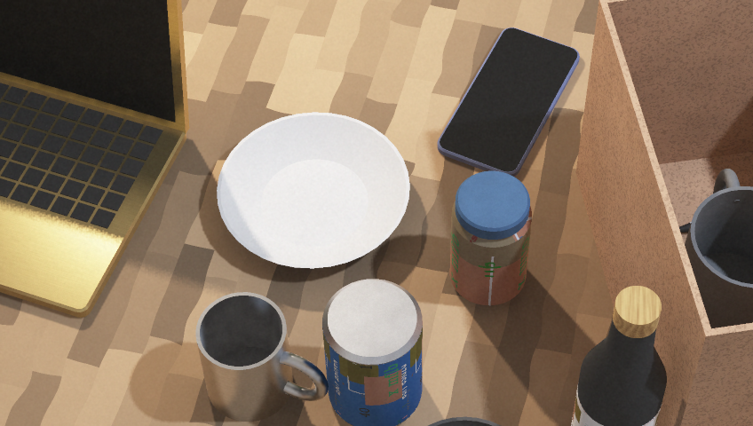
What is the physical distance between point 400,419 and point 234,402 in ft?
0.420

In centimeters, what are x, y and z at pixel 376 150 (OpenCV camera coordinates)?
(0.0, -5.4, 140.5)

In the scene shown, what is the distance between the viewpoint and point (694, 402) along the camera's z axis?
113.2cm

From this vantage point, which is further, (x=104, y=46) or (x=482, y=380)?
(x=104, y=46)

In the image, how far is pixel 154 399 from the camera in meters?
1.288

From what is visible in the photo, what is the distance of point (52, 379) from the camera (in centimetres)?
130.1

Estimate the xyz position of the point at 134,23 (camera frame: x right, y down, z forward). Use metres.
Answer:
(-0.201, -0.158, 1.357)

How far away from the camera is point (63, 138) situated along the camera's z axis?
142.7 cm

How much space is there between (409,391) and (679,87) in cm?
33.6

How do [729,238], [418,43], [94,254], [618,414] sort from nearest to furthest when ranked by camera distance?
[618,414] → [729,238] → [94,254] → [418,43]

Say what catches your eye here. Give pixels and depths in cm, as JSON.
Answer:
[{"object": "bottle", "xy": [624, 367], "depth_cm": 109.5}]

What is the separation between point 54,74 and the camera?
4.717ft

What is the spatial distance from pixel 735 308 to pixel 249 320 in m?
0.373

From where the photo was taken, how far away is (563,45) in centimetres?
148.2

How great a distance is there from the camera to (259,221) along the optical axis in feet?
4.521

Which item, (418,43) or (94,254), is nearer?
(94,254)

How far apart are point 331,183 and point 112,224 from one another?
0.189 metres

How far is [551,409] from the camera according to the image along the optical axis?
50.26 inches
